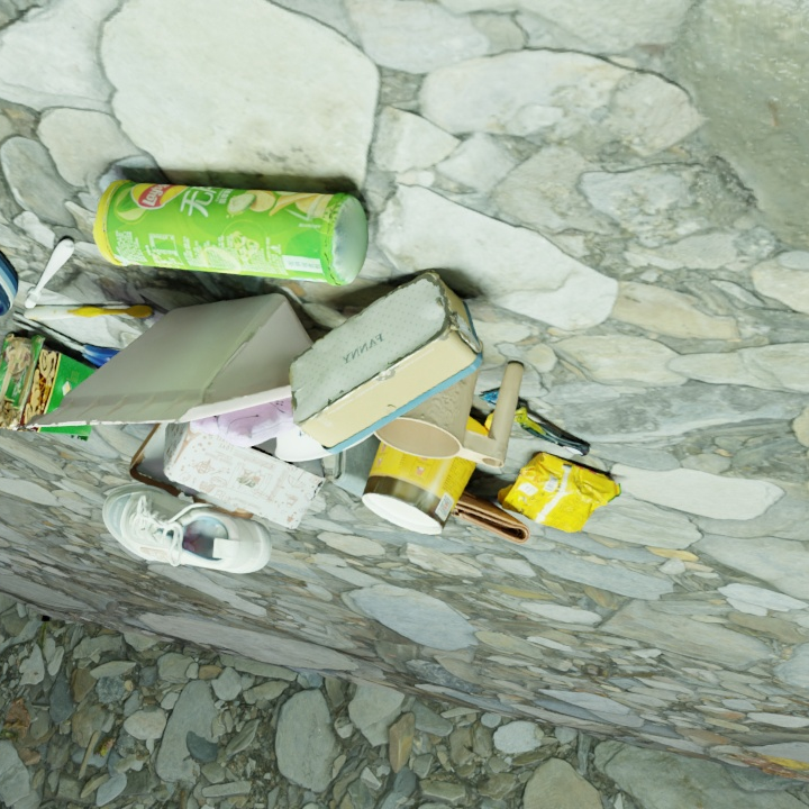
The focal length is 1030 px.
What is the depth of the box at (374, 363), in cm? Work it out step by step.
Opposite edges: (293, 419), (468, 311)
Physical size across the line of sight ≈ 17.7 cm
Apparent size = √((468 − 293)² + (419 − 311)²) = 206 px
Depth = focal length × physical size / apparent size = 1030 × 17.7 / 206 = 88.5 cm
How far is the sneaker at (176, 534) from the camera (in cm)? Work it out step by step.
Opposite edges: (102, 508), (269, 561)
Physical size across the line of sight ≈ 20.6 cm
Apparent size = √((269 − 102)² + (561 − 508)²) = 175 px
Depth = focal length × physical size / apparent size = 1030 × 20.6 / 175 = 121.2 cm
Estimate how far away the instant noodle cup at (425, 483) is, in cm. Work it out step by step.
Opposite edges: (369, 470), (460, 497)
Physical size across the line of sight ≈ 10.2 cm
Apparent size = √((460 − 369)² + (497 − 470)²) = 95 px
Depth = focal length × physical size / apparent size = 1030 × 10.2 / 95 = 110.6 cm
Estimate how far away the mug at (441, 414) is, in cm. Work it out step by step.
Opposite edges: (375, 432), (511, 432)
Physical size across the line of sight ≈ 12.5 cm
Apparent size = 511 − 375 = 136 px
Depth = focal length × physical size / apparent size = 1030 × 12.5 / 136 = 94.7 cm
